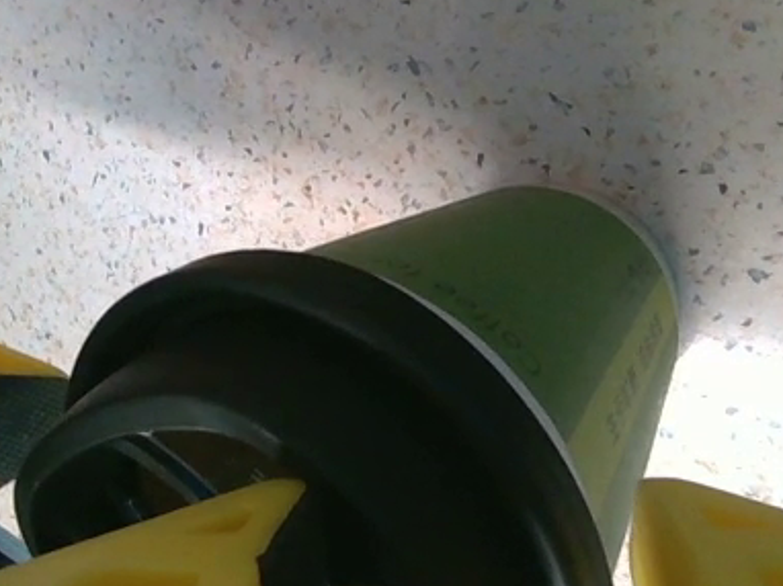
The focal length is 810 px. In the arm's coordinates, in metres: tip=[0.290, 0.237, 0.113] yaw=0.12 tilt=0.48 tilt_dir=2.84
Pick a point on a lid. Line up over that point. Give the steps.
Lid: pixel (400, 414)
Spot straight below the gripper: (476, 517)
Gap right in the image ≈ -0.009 m
Gap up in the image ≈ 0.012 m
Image right, in the arm's axes = (cos(yaw), sin(yaw)) = (cos(0.12), sin(0.12)) = (0.993, 0.120)
Image up, in the arm's axes = (-sin(yaw), cos(yaw)) = (-0.120, 0.993)
Move = gap right · image right + gap up · image up = -0.009 · (0.993, 0.120) + 0.012 · (-0.120, 0.993) = (-0.010, 0.011) m
Target = tip + move = (0.290, 0.237) + (-0.010, 0.011) = (0.280, 0.248) m
Distance to move = √((-0.010)² + 0.011²) = 0.015 m
Lined up before moving (within 0.02 m)? 0.015 < 0.02, so yes
